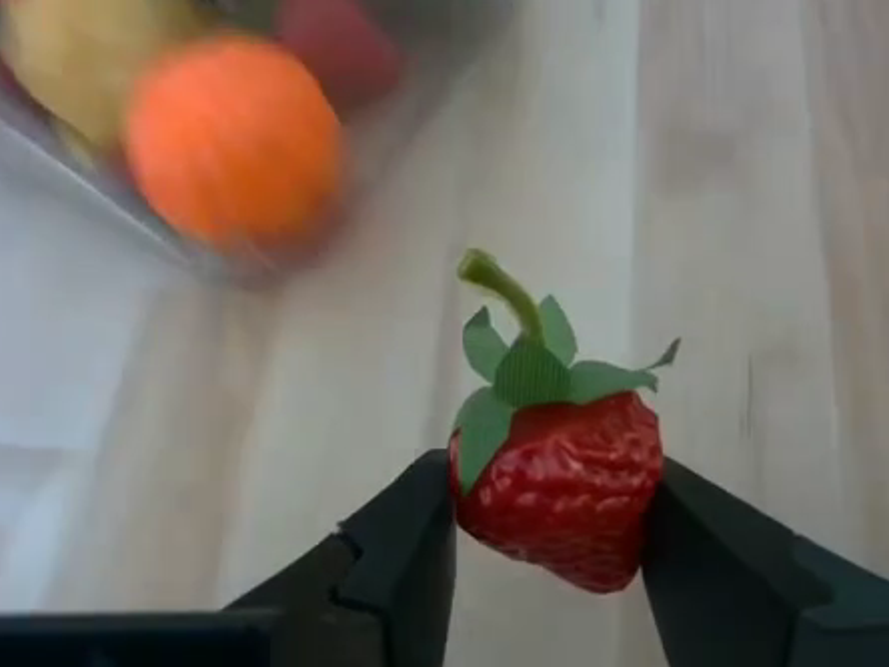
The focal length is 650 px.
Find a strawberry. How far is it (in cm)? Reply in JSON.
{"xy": [555, 457], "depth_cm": 9.0}
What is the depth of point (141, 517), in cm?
15.7
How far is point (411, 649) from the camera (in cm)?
6.9
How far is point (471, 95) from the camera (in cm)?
18.9
